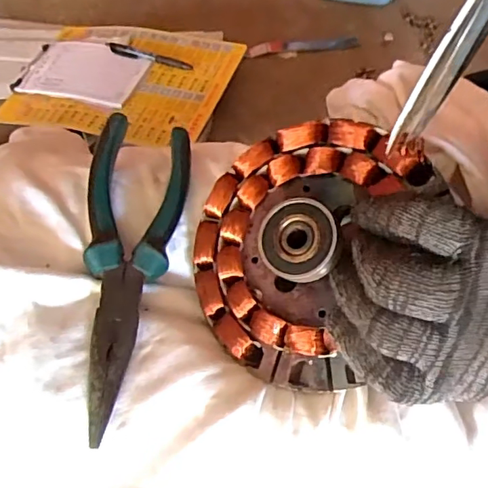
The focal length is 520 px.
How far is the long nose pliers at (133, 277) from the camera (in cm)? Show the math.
Edge pixels: (174, 127), (106, 426)
Actual size across the view ~ 16.3 cm
Size in pixels = sqrt((174 - 106)**2 + (426 - 127)**2) = 307 px
Depth = focal length * actual size / size in pixels = 520 * 16.3 / 307 = 27.6 cm
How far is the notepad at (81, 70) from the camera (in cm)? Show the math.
Edge pixels: (11, 90), (151, 61)
Actual size across the view ~ 20.1 cm
Size in pixels = sqrt((151 - 11)**2 + (90 - 61)**2) = 143 px
Depth = focal length * actual size / size in pixels = 520 * 20.1 / 143 = 73.1 cm
